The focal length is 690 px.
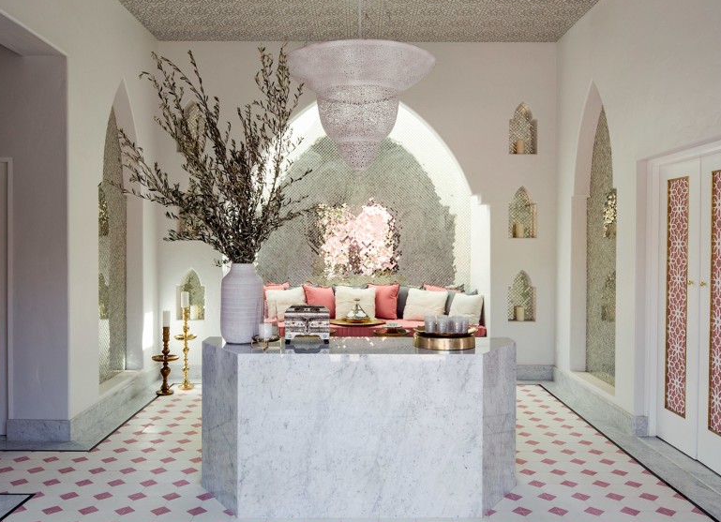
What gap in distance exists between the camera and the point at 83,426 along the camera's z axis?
5.26 metres

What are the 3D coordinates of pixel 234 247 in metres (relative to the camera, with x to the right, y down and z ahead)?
(-0.73, -0.08, 3.99)

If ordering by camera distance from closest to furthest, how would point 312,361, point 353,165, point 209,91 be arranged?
1. point 312,361
2. point 353,165
3. point 209,91

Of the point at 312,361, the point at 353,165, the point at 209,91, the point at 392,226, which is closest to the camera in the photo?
the point at 312,361

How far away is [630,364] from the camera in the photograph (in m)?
5.32

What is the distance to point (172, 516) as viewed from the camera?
3.67 metres

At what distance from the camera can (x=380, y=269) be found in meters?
8.67

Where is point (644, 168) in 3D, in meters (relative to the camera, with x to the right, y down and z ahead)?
(2.16, -0.71, 5.27)

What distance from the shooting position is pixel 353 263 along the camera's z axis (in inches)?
340

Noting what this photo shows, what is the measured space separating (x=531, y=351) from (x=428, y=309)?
1251mm

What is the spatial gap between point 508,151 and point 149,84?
3.88 m

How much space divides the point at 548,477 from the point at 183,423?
2.97 metres

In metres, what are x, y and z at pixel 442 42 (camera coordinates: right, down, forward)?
(0.87, -2.34, 7.39)

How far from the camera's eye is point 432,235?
28.5 ft

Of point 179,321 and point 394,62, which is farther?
point 179,321

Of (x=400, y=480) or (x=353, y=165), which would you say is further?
(x=353, y=165)

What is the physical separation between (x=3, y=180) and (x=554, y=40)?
218 inches

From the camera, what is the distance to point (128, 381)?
6.32 metres

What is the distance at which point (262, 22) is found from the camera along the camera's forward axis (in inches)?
264

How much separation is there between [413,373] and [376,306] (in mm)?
4594

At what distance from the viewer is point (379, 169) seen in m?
8.73

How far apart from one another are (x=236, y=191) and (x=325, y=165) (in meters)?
4.89

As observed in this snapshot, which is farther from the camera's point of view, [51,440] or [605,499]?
[51,440]
